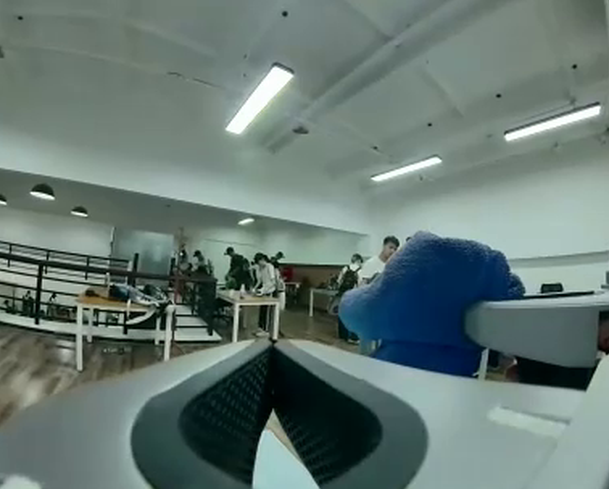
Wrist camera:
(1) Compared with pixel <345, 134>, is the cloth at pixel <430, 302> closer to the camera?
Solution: yes
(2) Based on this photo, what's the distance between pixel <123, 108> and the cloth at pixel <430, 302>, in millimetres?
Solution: approximately 4275 mm
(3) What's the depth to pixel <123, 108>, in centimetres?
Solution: approximately 268.9 cm
